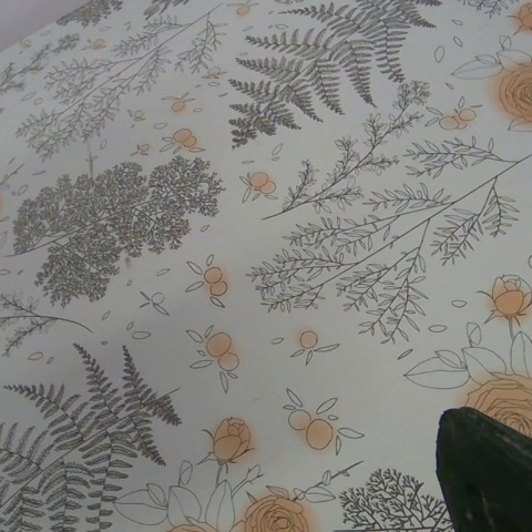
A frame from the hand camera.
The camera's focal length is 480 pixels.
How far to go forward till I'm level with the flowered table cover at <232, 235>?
Roughly 0.168 m ahead of the tips.
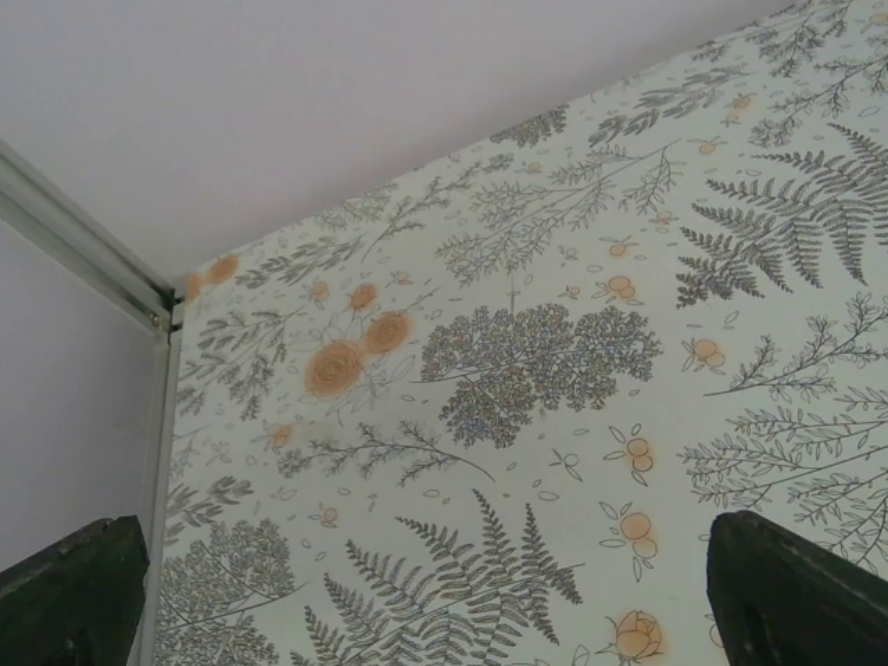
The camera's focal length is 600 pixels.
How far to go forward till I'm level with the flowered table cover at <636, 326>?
Roughly 0.217 m ahead of the tips.
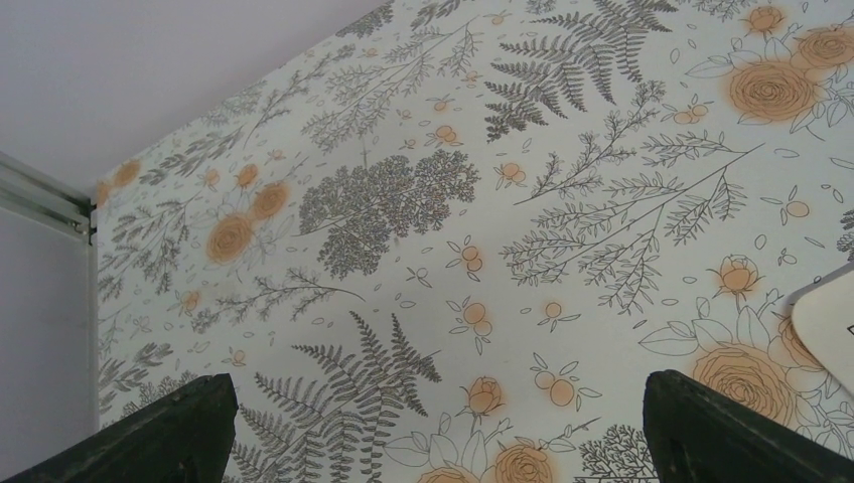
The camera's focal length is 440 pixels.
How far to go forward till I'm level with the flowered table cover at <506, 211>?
Roughly 0.177 m ahead of the tips.
